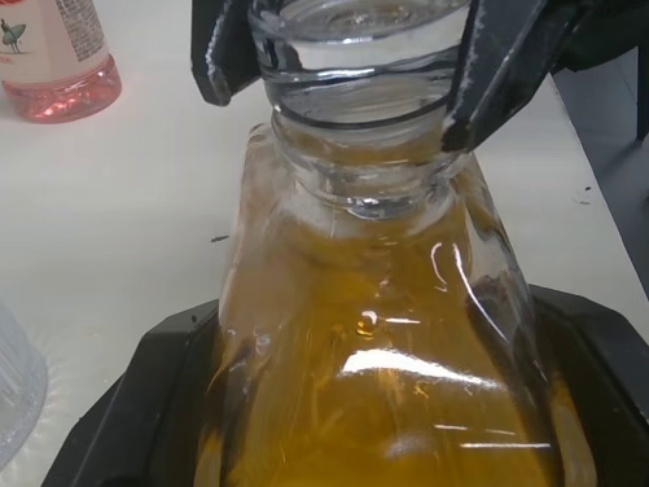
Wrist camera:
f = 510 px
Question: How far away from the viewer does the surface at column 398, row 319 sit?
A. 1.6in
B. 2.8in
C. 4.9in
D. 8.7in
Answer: B

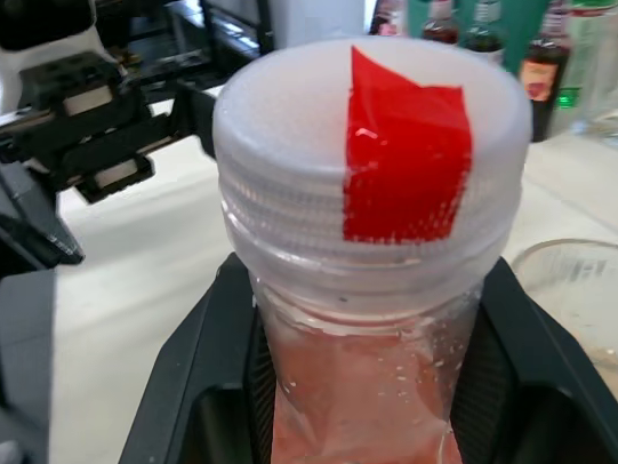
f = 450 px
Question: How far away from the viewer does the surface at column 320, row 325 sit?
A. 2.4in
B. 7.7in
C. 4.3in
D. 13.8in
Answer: A

